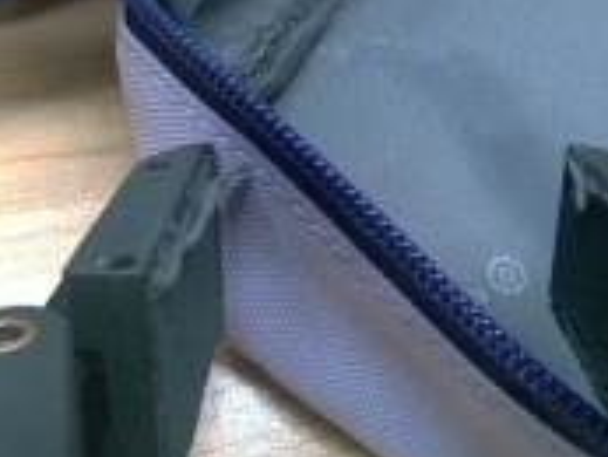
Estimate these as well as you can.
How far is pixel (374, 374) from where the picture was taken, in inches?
3.8

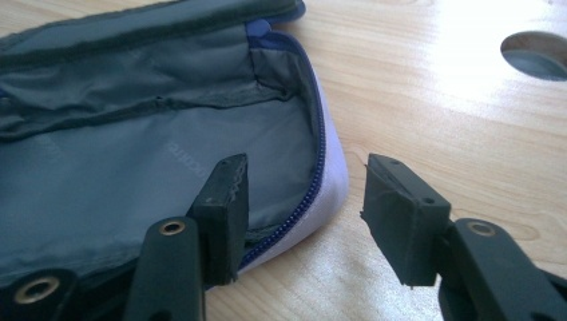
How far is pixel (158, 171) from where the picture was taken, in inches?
6.1

